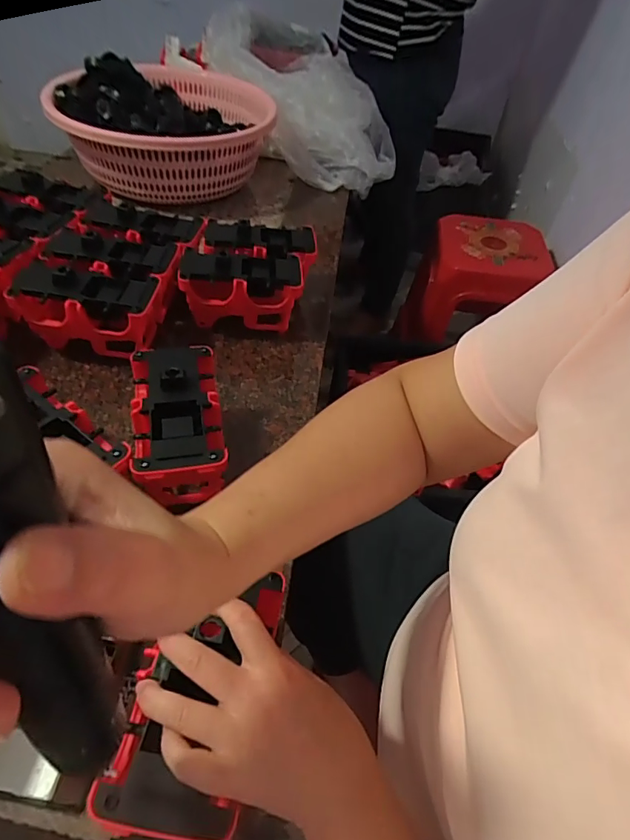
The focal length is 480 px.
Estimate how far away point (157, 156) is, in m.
0.80
